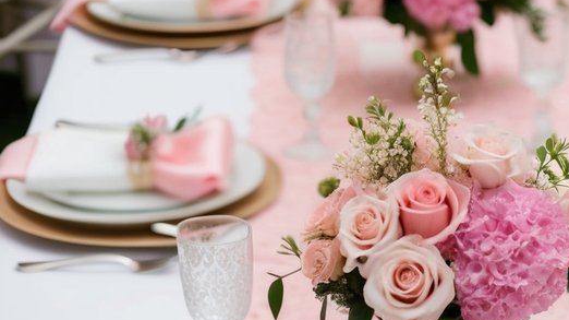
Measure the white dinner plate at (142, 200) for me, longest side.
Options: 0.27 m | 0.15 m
0.27 m

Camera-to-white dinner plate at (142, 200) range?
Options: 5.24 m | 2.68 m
2.68 m

